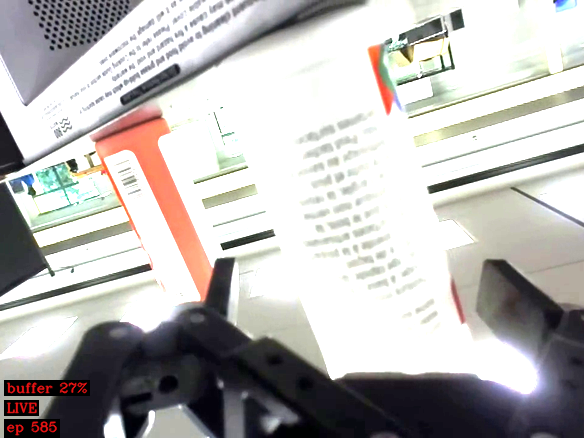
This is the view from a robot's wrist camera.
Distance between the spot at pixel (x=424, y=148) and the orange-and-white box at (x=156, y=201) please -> 4.46 m.
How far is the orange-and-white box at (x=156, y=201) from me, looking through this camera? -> 0.28 m.
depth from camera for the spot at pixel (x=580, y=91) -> 4.44 m.
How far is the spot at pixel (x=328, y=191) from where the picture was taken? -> 0.12 m.
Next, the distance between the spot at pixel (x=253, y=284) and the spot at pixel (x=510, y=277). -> 3.63 m.
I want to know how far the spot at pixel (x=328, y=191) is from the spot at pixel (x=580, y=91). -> 5.28 m.
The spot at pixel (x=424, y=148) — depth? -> 4.47 m.
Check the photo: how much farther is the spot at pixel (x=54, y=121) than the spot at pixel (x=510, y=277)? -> 0.10 m.
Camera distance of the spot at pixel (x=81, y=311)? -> 3.93 m.
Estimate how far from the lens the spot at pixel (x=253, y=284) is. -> 3.71 m.
